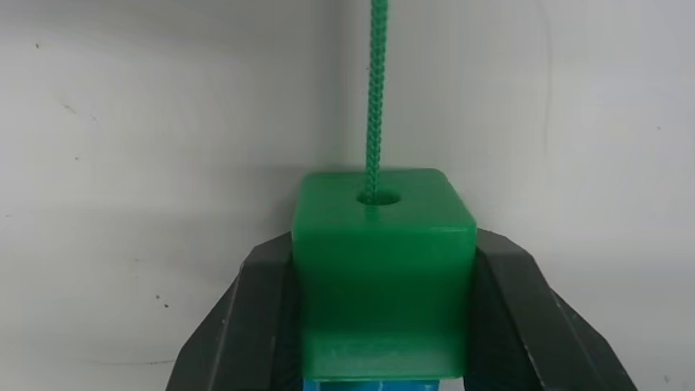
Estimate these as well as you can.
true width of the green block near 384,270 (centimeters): 2.7
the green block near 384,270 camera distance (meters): 0.074
